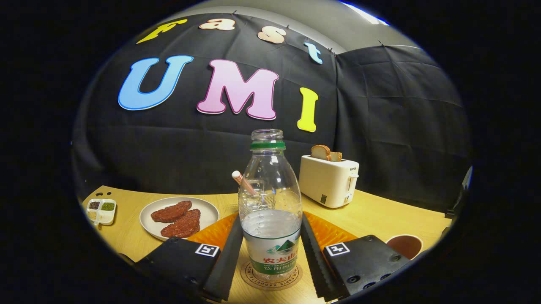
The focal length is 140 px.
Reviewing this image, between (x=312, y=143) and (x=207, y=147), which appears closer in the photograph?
(x=207, y=147)

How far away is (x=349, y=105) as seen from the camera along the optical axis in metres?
0.927

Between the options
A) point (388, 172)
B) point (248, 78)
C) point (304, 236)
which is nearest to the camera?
point (304, 236)

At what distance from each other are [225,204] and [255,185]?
1.106 ft

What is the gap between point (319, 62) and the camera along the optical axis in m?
0.806

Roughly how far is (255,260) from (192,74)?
2.047ft

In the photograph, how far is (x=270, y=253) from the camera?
9.6 cm

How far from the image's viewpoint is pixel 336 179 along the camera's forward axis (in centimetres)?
36.3

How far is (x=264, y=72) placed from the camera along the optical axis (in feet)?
1.789

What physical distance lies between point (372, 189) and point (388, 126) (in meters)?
0.531

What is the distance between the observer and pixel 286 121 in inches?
25.71

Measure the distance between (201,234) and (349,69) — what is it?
1.508 meters

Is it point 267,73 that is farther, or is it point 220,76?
point 267,73

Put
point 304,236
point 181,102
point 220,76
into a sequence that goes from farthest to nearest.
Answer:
1. point 220,76
2. point 181,102
3. point 304,236

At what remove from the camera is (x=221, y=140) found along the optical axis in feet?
1.568

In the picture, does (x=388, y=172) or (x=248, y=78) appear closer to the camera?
(x=248, y=78)

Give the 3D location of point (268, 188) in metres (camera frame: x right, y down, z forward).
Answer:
(-0.004, 0.027, 0.102)

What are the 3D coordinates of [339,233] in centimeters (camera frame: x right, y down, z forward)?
(5.1, 6.8, 8.4)

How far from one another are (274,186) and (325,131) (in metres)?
0.869

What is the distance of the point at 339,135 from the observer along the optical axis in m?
0.960

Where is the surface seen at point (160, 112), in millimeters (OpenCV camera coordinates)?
(-389, -176, 331)

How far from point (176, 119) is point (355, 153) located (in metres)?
1.081

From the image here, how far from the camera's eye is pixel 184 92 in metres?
0.366
